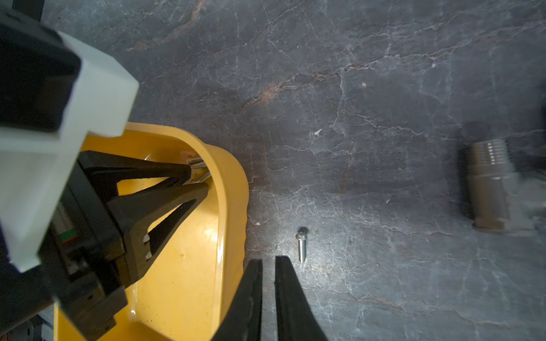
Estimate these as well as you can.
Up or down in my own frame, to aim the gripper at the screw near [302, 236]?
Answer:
Move the gripper down.
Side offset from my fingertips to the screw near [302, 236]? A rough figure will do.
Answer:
3 centimeters to the right, approximately.
